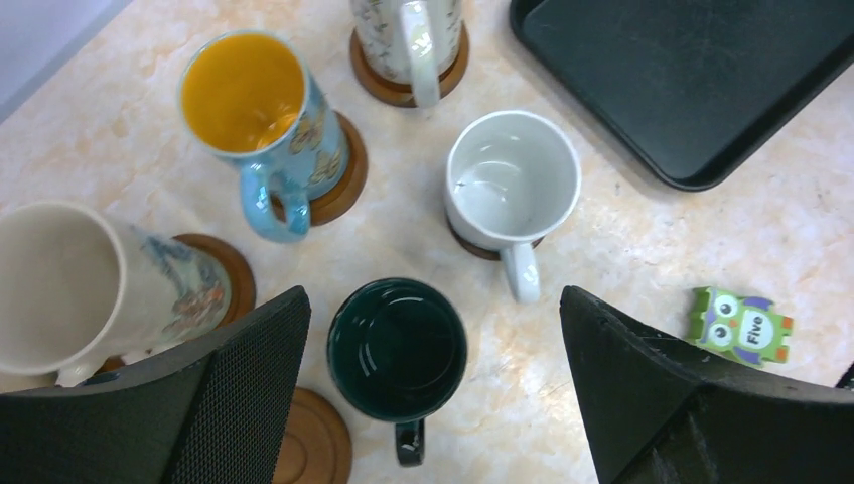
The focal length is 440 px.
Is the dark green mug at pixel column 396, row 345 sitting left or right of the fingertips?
left
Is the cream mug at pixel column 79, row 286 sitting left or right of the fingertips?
left
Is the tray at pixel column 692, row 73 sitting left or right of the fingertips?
right
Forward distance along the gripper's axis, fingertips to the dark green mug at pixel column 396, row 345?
8.3 cm
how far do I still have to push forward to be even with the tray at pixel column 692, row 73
28.8 cm
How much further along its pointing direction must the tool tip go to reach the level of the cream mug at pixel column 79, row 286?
8.1 cm
